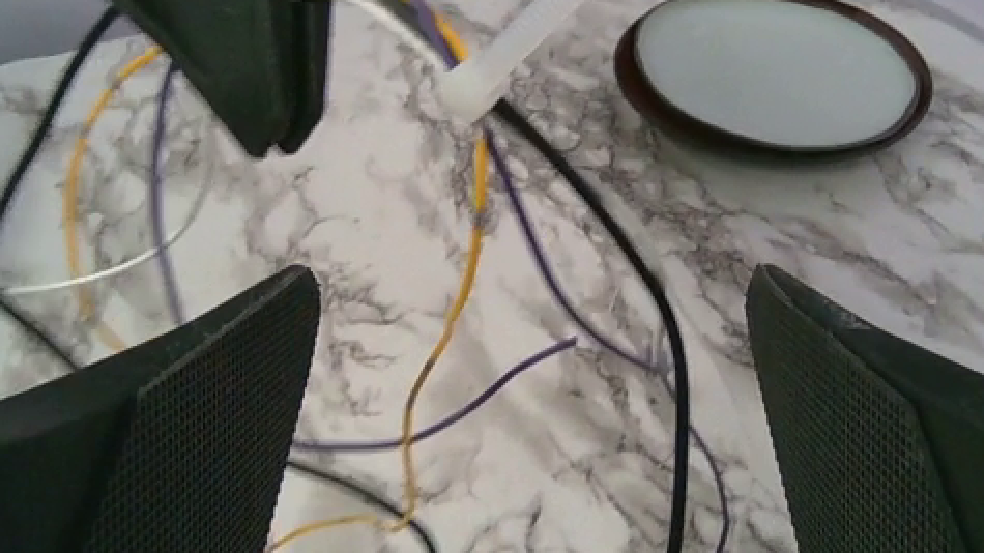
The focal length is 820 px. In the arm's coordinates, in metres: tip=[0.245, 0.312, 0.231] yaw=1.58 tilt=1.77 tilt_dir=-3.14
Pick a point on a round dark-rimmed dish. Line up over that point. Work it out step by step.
Round dark-rimmed dish: pixel (651, 104)
Going straight down, the gripper lands at: (515, 290)
Error right in the picture: about 0.061 m
Error up in the picture: about 0.329 m
Picture right, in the arm's axes = (cos(yaw), sin(yaw)) = (cos(1.58), sin(1.58)) = (-0.009, 1.000)
Picture up, in the arm's axes = (-sin(yaw), cos(yaw)) = (-1.000, -0.009)
Move = error right * picture right + error up * picture up = 0.061 * (-0.009, 1.000) + 0.329 * (-1.000, -0.009) = (-0.330, 0.058) m
Goal = tip + move = (0.245, 0.312) + (-0.330, 0.058) = (-0.085, 0.370) m
Length of the move = sqrt((-0.330)^2 + 0.058^2) = 0.335 m
Already lined up (within 0.02 m)? 0.335 >= 0.02, so no
